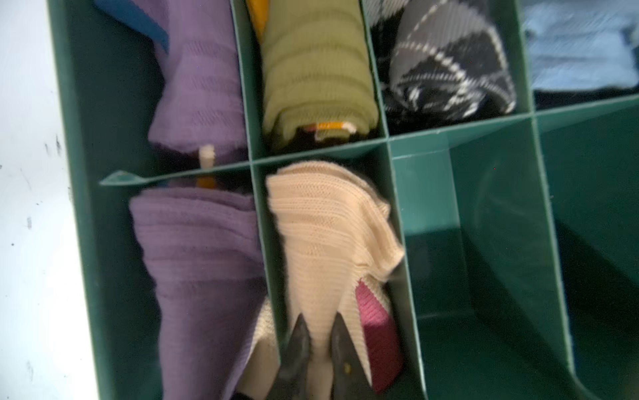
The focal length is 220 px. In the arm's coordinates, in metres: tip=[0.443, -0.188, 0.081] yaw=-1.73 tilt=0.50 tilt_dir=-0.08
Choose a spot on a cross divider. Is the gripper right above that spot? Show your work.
Cross divider: pixel (114, 179)
Where the gripper would land: (316, 326)
Offset right in the picture ~ -0.078 m
Offset up in the picture ~ 0.057 m
Picture right, in the arm's axes = (cos(yaw), sin(yaw)) = (cos(-1.73), sin(-1.73)) = (-0.159, -0.987)
Picture up, in the arm's axes = (-sin(yaw), cos(yaw)) = (0.987, -0.159)
Move = offset right * picture right + offset up * picture up = -0.078 * (-0.159, -0.987) + 0.057 * (0.987, -0.159) = (0.069, 0.068) m
Goal = tip + move = (0.443, -0.188) + (0.069, 0.068) = (0.512, -0.120) m
Length of the move = sqrt(0.069**2 + 0.068**2) = 0.097 m
Lined up (within 0.02 m)? 0.097 >= 0.02, so no
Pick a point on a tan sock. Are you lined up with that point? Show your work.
Tan sock: pixel (321, 225)
Where the gripper would land: (316, 326)
Offset right in the picture ~ 0.003 m
Offset up in the picture ~ 0.041 m
Picture right, in the arm's axes = (cos(yaw), sin(yaw)) = (cos(-1.73), sin(-1.73)) = (-0.159, -0.987)
Picture up, in the arm's axes = (-sin(yaw), cos(yaw)) = (0.987, -0.159)
Move = offset right * picture right + offset up * picture up = 0.003 * (-0.159, -0.987) + 0.041 * (0.987, -0.159) = (0.040, -0.009) m
Goal = tip + move = (0.443, -0.188) + (0.040, -0.009) = (0.483, -0.197) m
Length of the move = sqrt(0.040**2 + (-0.009)**2) = 0.041 m
Lined up (within 0.02 m)? 0.041 >= 0.02, so no
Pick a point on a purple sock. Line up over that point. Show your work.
Purple sock: pixel (200, 249)
Where the gripper would land: (316, 326)
Offset right in the picture ~ -0.045 m
Offset up in the picture ~ 0.032 m
Picture right, in the arm's axes = (cos(yaw), sin(yaw)) = (cos(-1.73), sin(-1.73)) = (-0.159, -0.987)
Picture up, in the arm's axes = (-sin(yaw), cos(yaw)) = (0.987, -0.159)
Move = offset right * picture right + offset up * picture up = -0.045 * (-0.159, -0.987) + 0.032 * (0.987, -0.159) = (0.039, 0.039) m
Goal = tip + move = (0.443, -0.188) + (0.039, 0.039) = (0.482, -0.149) m
Length of the move = sqrt(0.039**2 + 0.039**2) = 0.055 m
Already lined up (within 0.02 m)? 0.055 >= 0.02, so no
